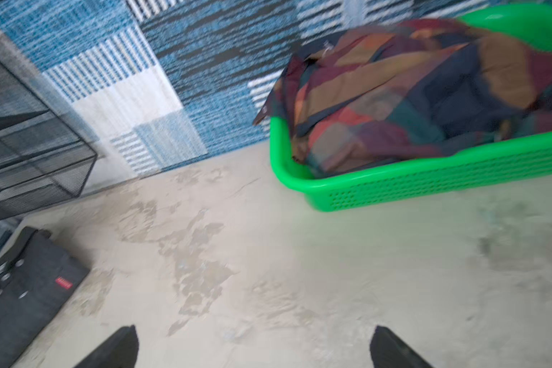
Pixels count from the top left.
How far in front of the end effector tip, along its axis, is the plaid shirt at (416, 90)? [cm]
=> 20.8cm
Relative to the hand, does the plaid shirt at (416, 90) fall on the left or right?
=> right
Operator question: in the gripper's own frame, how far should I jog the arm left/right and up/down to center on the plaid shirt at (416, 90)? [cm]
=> right: 17.0cm; up: 7.5cm
